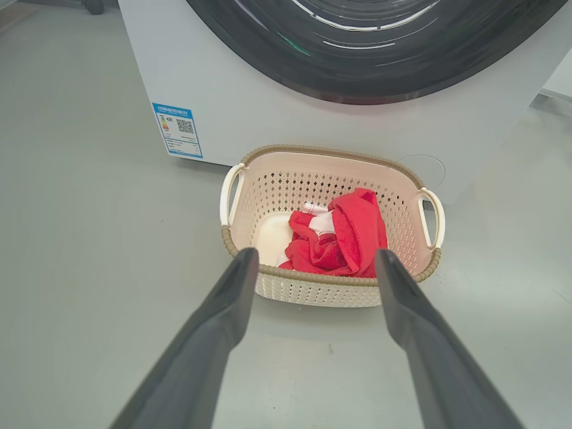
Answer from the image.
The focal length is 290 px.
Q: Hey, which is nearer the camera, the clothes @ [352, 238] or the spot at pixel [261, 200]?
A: clothes @ [352, 238]
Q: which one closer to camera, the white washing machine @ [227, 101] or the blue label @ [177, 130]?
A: white washing machine
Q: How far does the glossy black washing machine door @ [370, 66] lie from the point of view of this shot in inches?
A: 13.3
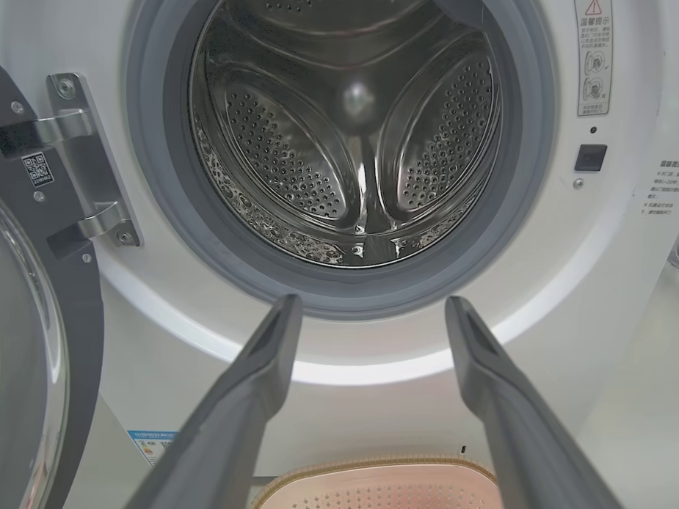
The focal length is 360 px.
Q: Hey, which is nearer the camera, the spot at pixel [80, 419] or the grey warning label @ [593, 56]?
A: grey warning label @ [593, 56]
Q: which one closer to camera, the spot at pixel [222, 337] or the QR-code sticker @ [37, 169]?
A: QR-code sticker @ [37, 169]
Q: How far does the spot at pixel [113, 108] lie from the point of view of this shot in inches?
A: 10.7
